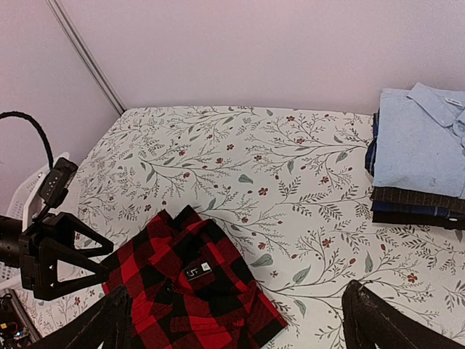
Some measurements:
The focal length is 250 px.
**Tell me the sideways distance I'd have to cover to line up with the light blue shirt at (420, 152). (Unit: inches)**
That's 9.2 inches to the right.

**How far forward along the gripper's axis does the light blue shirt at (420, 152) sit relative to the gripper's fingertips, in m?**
0.173 metres from the fingertips.

